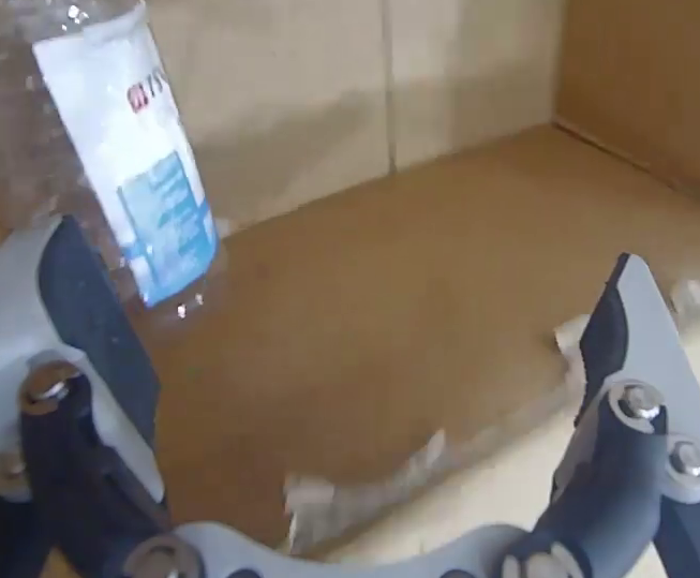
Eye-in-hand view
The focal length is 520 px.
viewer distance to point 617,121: 27.4cm
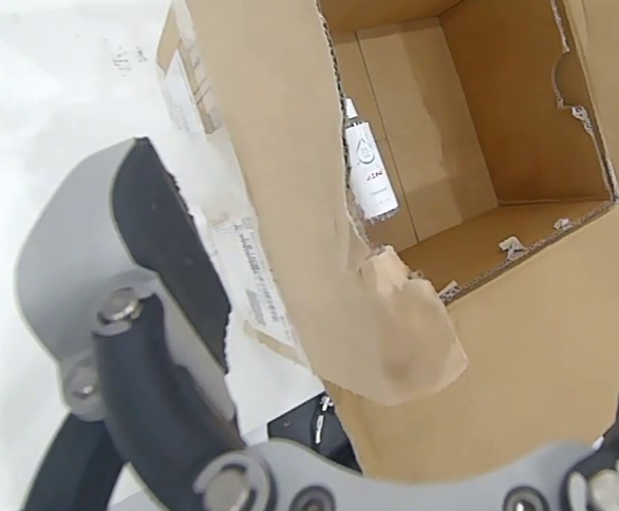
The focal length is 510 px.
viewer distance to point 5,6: 38.4cm
